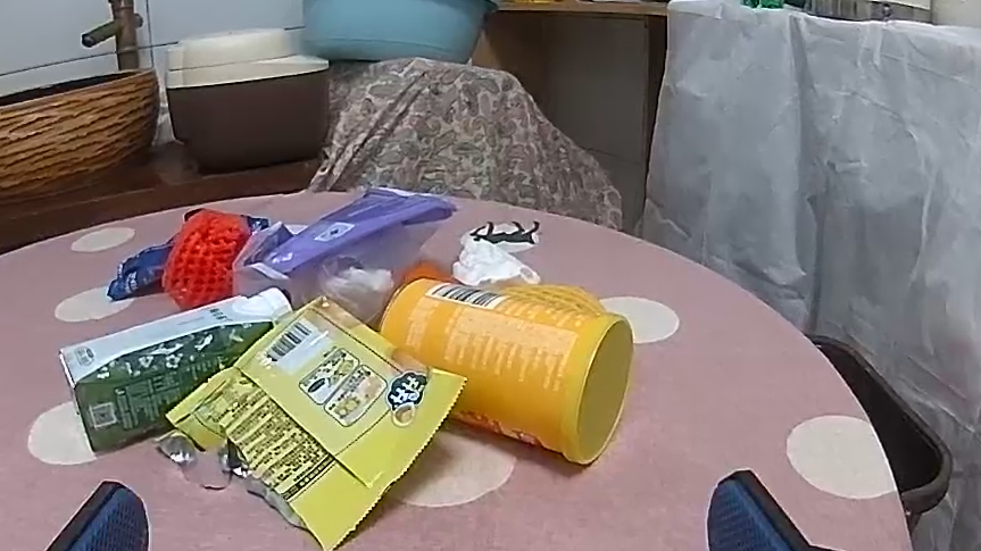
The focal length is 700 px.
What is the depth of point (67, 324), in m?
0.484
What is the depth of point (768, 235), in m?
0.816
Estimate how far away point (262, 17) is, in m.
1.297
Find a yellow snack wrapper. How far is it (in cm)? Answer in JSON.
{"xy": [322, 411], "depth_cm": 31.9}
